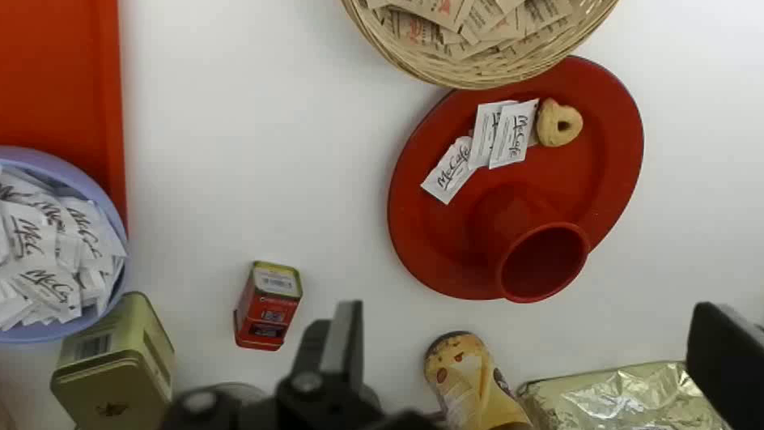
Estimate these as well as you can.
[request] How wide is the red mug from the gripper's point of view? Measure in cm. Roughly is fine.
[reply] Roughly 8 centimetres.
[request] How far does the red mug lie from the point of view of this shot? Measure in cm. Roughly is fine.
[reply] Roughly 58 centimetres.
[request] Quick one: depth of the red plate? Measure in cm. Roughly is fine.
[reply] Roughly 55 centimetres.
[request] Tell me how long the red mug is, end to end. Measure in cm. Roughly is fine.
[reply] Roughly 12 centimetres.
